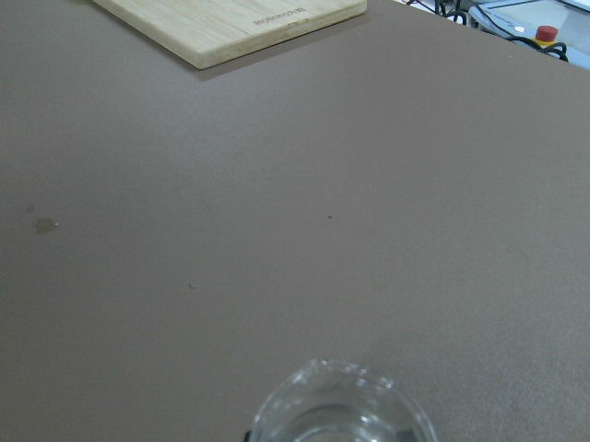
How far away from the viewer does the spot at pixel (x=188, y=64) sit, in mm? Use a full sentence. In camera coordinates, the spot at pixel (x=188, y=64) has a depth of 418 mm.
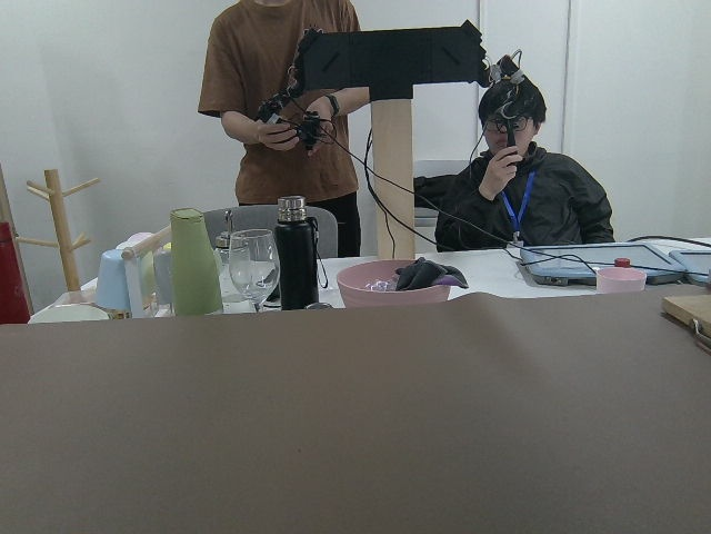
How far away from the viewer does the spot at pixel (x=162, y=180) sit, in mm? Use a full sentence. In camera coordinates, the spot at pixel (x=162, y=180) has a depth of 2538 mm.
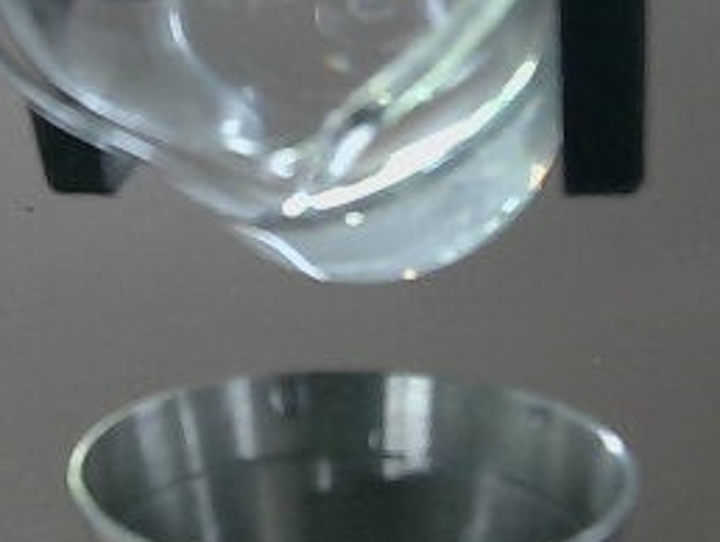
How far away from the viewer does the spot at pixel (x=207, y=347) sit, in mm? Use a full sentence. In camera coordinates, the spot at pixel (x=207, y=347) has a depth of 381 mm.
